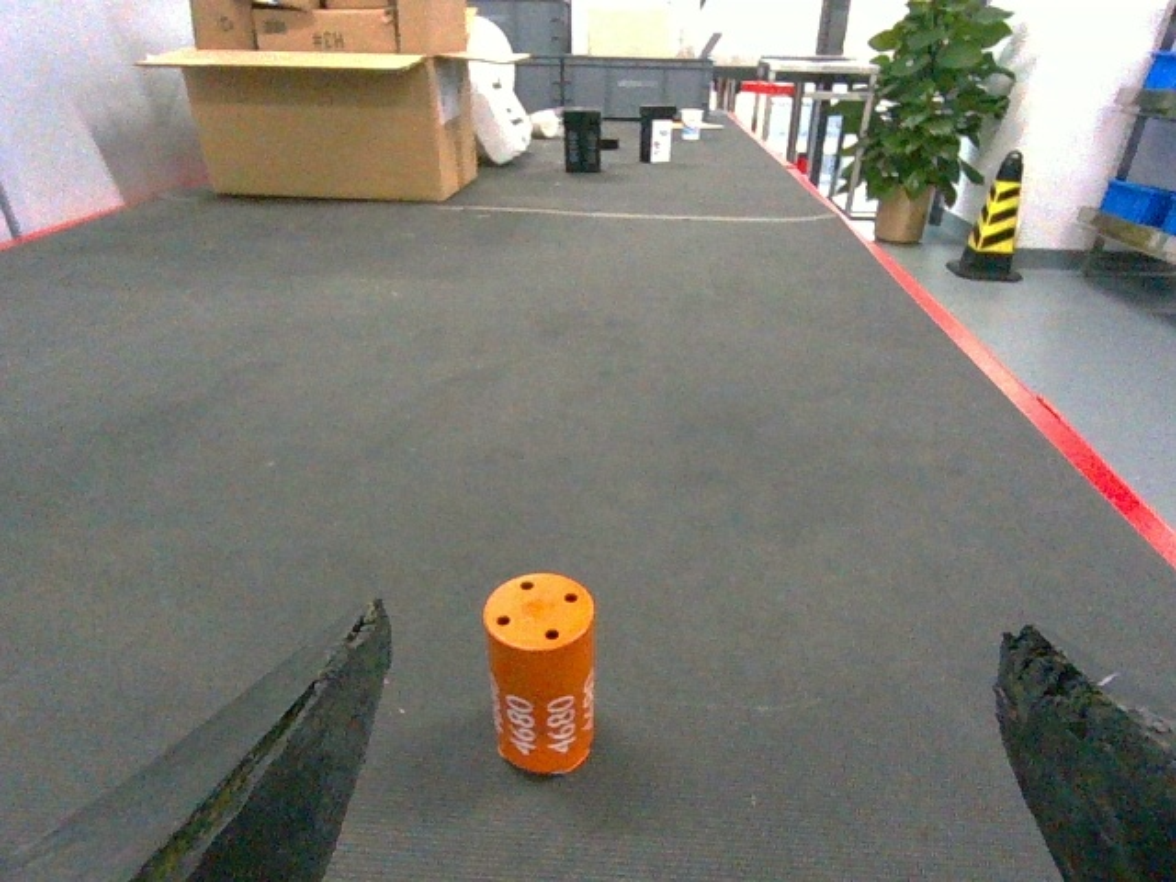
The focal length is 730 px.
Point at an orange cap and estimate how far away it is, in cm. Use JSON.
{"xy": [541, 671], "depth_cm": 28.8}
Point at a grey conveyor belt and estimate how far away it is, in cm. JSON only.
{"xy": [607, 368], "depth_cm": 73.4}
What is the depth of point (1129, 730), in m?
0.08
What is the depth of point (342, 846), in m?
0.29
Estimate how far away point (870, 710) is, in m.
0.36
